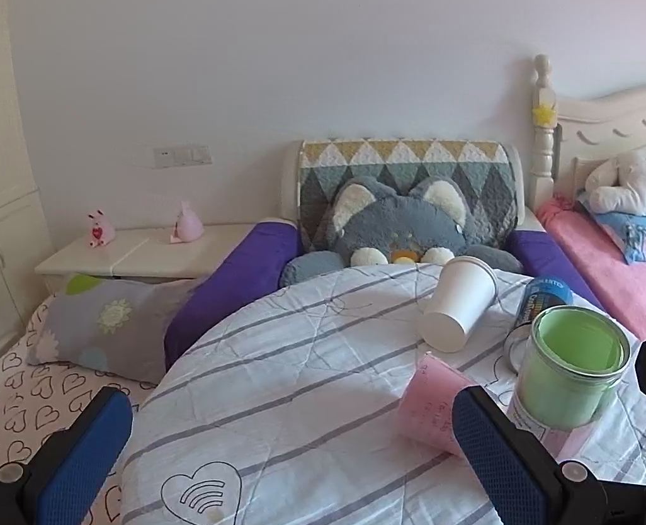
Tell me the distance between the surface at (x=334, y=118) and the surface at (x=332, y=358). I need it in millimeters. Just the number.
1041
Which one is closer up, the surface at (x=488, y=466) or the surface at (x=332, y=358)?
surface at (x=488, y=466)
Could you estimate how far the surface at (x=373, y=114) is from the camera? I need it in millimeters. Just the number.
1220
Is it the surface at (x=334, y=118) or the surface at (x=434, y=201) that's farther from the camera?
surface at (x=334, y=118)
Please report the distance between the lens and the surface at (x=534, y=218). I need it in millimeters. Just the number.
1098
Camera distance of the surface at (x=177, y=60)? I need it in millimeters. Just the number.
1244
